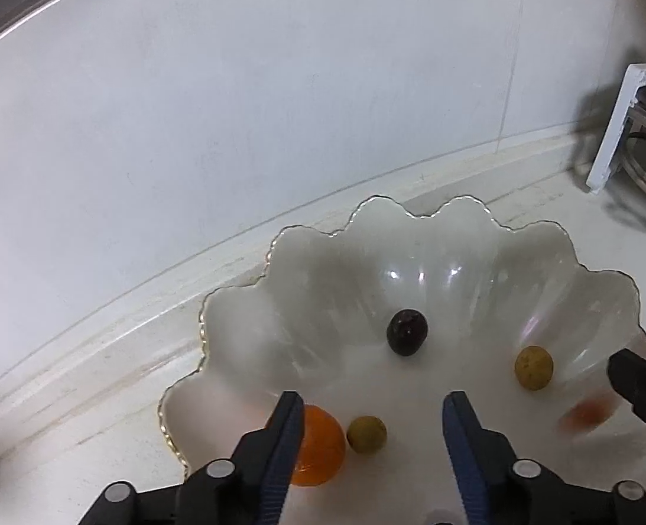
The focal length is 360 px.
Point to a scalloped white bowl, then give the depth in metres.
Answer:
[318, 273], 0.228 metres

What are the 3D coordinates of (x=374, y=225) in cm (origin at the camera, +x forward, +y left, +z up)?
(23.6, -3.3, 2.4)

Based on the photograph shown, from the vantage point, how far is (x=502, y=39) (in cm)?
22.6

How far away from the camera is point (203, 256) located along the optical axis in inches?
9.45

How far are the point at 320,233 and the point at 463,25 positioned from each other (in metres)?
0.184

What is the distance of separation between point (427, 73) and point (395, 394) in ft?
0.722

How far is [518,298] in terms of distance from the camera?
219mm

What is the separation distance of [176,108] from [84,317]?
152 mm

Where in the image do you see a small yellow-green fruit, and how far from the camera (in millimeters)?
(367, 434), 175 millimeters

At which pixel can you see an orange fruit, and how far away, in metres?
(321, 453), 0.165 metres

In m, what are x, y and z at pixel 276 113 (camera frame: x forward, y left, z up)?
(0.201, 0.029, 0.088)

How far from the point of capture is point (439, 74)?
23.0 centimetres

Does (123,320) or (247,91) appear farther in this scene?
(123,320)

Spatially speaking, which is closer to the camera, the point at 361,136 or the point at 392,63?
the point at 392,63

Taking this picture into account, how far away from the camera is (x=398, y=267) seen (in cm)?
23.8

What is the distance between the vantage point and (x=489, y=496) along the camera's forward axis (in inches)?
2.38

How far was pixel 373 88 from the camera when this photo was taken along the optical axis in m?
0.218

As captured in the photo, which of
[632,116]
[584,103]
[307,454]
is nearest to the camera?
[307,454]

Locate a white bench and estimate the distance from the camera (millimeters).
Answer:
(584, 226), 304 millimeters

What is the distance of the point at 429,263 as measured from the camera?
0.777 ft

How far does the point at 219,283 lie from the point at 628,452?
11.27 inches
